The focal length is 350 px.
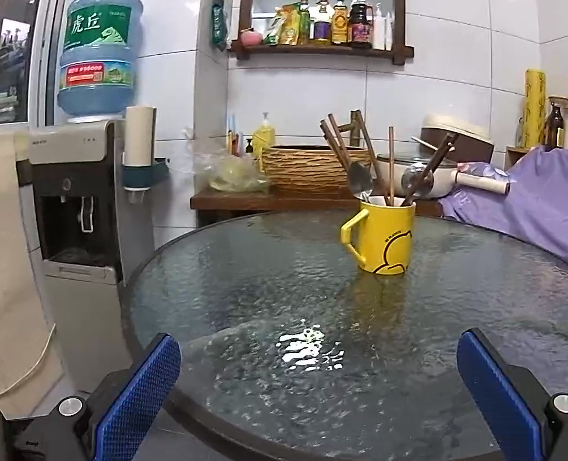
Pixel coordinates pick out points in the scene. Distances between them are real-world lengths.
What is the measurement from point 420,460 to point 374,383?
93mm

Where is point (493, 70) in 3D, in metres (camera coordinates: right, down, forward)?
(0.954, -0.756, 1.275)

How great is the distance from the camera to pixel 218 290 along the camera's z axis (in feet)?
1.520

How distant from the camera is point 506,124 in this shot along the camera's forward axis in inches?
52.61

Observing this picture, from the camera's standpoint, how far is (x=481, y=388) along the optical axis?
0.085m

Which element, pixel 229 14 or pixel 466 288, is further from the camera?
pixel 229 14

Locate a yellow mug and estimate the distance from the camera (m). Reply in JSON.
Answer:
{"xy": [386, 236], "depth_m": 0.487}

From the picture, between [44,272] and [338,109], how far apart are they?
4.265ft

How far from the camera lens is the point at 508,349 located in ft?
0.980

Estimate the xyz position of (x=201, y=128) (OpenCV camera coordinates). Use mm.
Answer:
(-291, -353, 1152)

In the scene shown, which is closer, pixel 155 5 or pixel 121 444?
pixel 121 444

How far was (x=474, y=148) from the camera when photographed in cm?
115.9

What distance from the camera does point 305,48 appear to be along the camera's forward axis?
1.269m

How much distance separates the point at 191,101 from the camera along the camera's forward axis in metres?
1.058

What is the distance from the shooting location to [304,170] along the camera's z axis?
1.068 meters

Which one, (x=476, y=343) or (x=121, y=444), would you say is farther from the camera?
(x=476, y=343)

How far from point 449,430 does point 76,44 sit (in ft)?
3.845

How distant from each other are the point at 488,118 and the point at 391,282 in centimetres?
130.8
